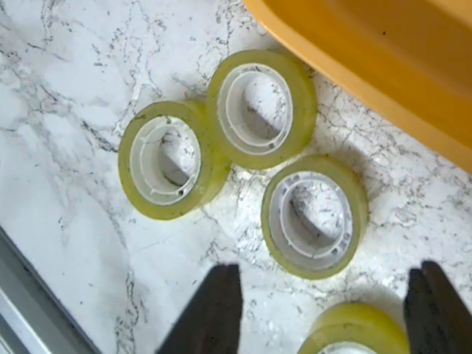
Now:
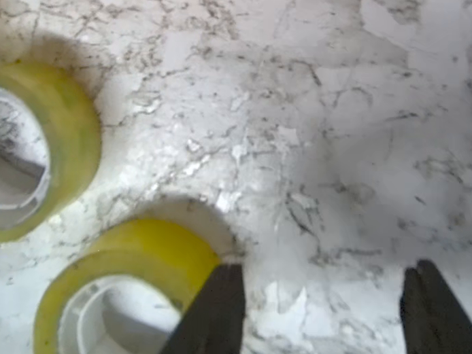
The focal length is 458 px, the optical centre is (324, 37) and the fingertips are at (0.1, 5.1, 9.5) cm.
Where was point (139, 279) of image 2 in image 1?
out of view
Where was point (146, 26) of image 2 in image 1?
[421, 169]
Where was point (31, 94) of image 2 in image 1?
[347, 189]
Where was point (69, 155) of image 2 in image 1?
[356, 238]
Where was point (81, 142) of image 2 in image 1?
[362, 231]
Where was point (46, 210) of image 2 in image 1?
[333, 269]
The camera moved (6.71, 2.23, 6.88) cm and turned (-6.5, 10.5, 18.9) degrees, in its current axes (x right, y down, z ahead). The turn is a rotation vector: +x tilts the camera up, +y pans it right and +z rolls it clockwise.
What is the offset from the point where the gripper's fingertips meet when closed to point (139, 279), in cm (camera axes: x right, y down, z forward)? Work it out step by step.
Same point in image 1: out of view, so can't triangulate
Depth by eye ≈ 11.6 cm
Right of the camera ≈ -4.7 cm
Down from the camera ≈ 5.7 cm
Offset = (right, down, depth) - fingertips = (-4.7, 5.7, 11.6) - (0.1, 5.1, 9.5) = (-4.8, 0.6, 2.1) cm
Between the fingers? no
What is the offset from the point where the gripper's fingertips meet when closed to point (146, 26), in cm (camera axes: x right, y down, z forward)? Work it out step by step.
Same point in image 1: (421, 169)
Lens distortion: small
With the camera's turn undone = (421, 169) rotated by (6.5, -10.5, -18.9) degrees = (363, 89)
Parallax in x = 363 - 146 = 217 px
Pixels from centre = 363 - 324 = 39 px
Depth = (focal length * move right - pixels from centre * move ahead) / parallax = (458 * 6.71 - 39 * 6.88) / 217 = (3073.18 - 268.32) / 217 = 2804.86 / 217 = 12.9 cm
Right of the camera = (x - centre x) * depth / focal length = (146 - 324) * 12.9 / 458 = -5.0 cm
Down from the camera = (y - centre y) * depth / focal length = (26 - 37) * 12.9 / 458 = -0.3 cm
Offset = (right, down, depth) - fingertips = (-5.0, -0.3, 12.9) - (0.1, 5.1, 9.5) = (-5.1, -5.4, 3.4) cm
Between the fingers? no
